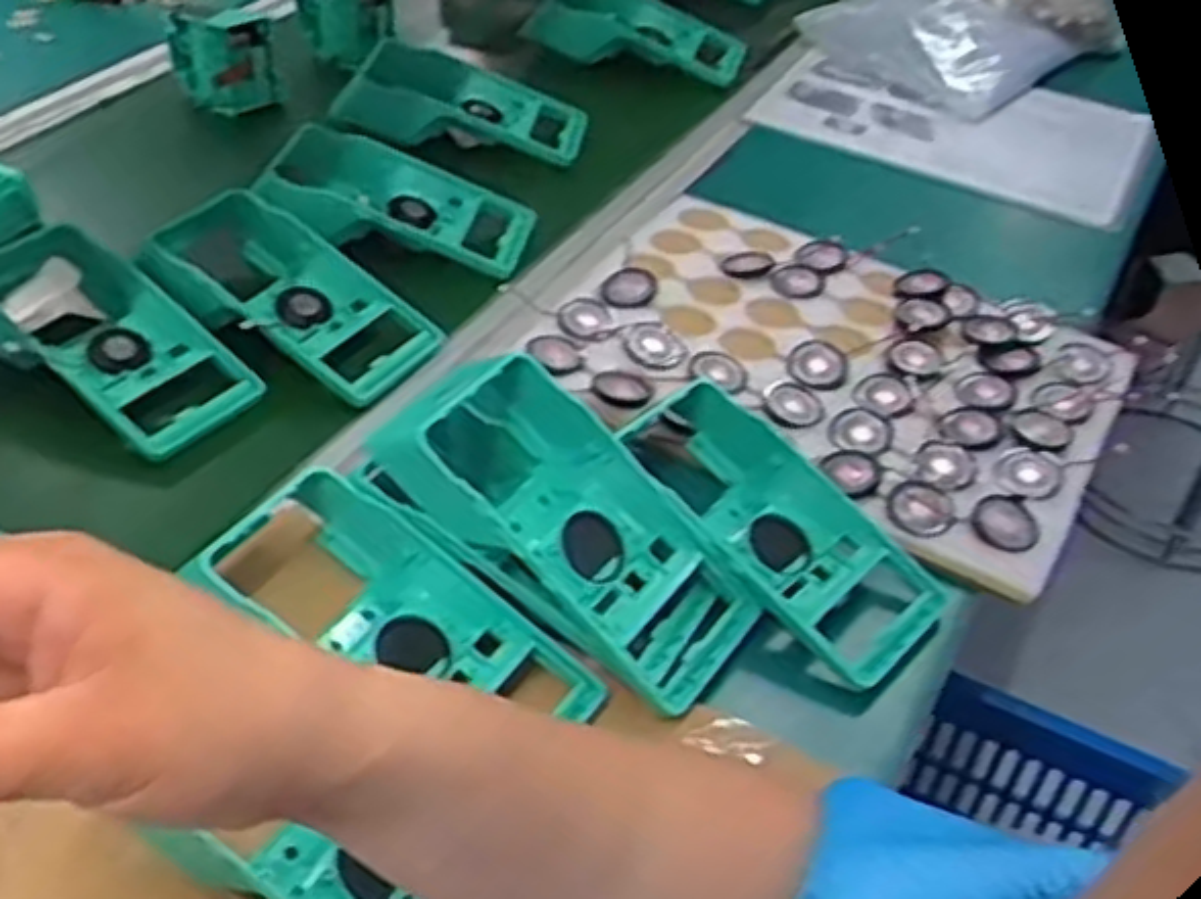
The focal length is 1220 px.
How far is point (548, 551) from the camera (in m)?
0.536
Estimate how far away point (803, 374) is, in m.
0.719
